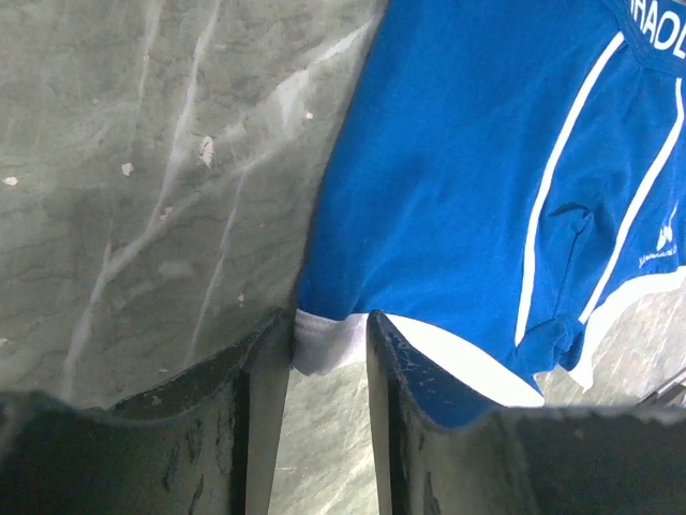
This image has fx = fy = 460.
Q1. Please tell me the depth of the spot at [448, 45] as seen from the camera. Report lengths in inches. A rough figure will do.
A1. 6

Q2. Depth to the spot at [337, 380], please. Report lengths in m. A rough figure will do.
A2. 0.18

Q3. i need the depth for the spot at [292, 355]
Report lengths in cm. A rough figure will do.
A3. 16

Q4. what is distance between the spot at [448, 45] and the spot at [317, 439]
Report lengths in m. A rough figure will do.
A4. 0.15

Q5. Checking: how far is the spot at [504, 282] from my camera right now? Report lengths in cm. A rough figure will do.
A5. 21

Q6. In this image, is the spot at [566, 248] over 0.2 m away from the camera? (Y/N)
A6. Y

